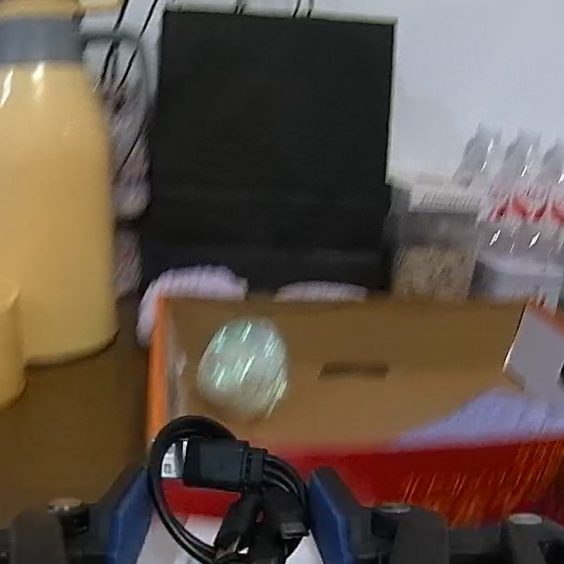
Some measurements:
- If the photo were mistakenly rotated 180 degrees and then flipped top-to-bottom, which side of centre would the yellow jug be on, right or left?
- Right.
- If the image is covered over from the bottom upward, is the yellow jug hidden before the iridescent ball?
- No.
